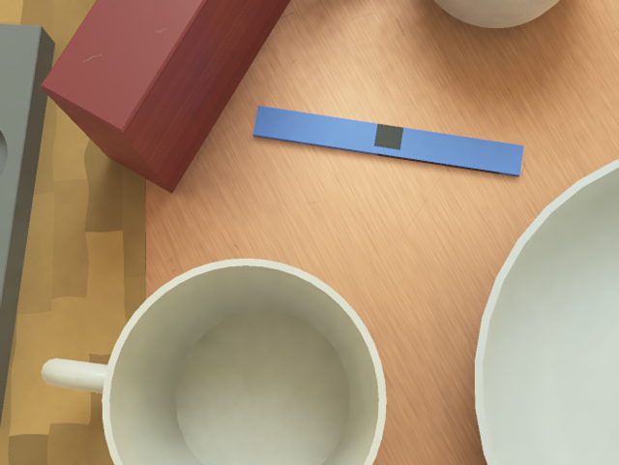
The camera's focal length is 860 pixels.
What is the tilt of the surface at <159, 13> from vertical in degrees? 90 deg
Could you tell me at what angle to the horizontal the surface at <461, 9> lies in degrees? 81 deg
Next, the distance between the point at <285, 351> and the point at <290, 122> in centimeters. 10.2cm
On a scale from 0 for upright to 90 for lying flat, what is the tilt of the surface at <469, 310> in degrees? 90 deg
